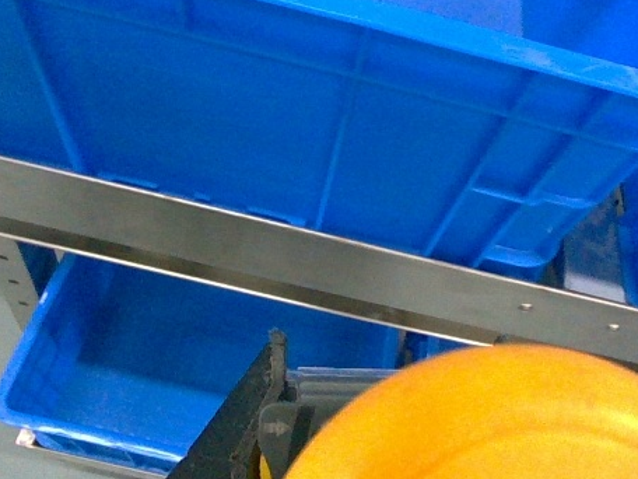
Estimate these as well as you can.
What's the z-distance of point <349, 219> from the camera? Report lengths in inches. Answer: 12 in
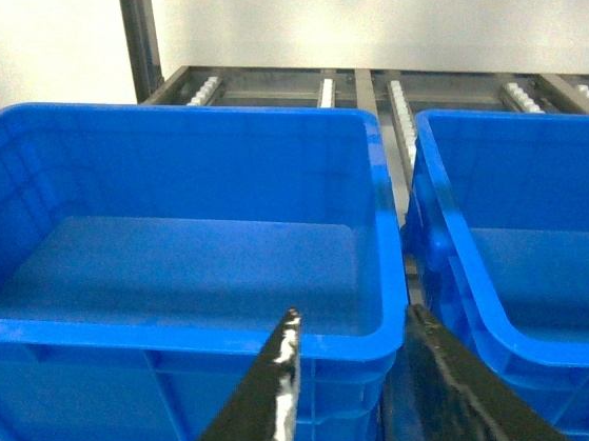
What's the z-distance of point <228, 97> from the camera? Report lengths in inches. Answer: 42 in
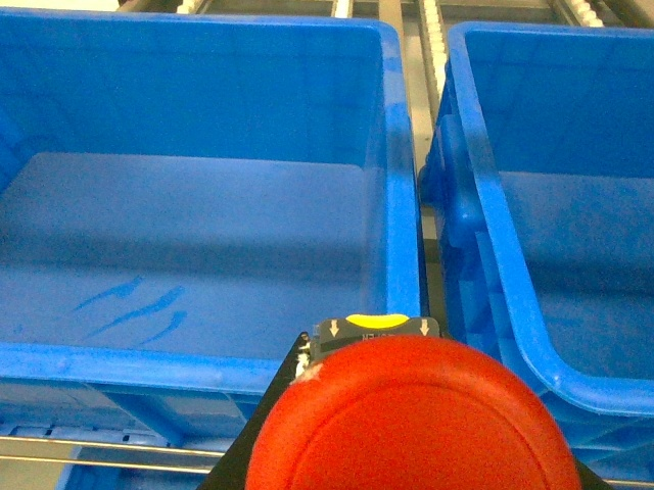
What's the z-distance of point <432, 423> from the camera? Report lengths in inches. Answer: 3 in
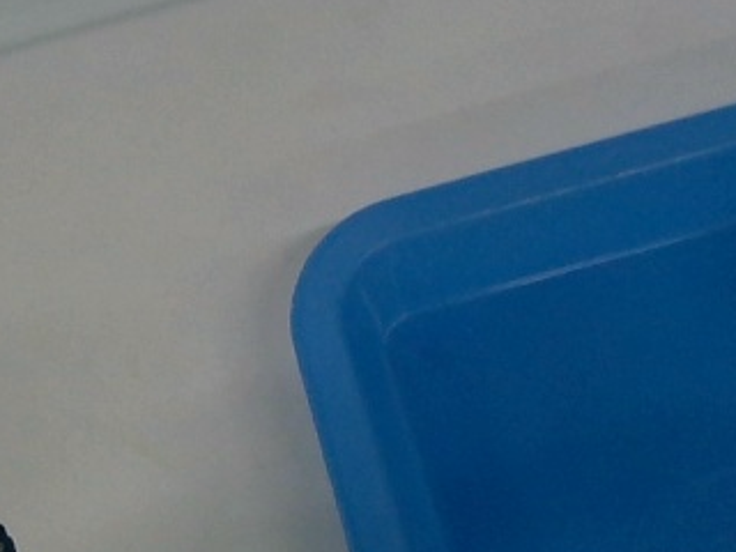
What's the z-distance of point <205, 417> from the camera? Report lengths in inches. Answer: 10 in
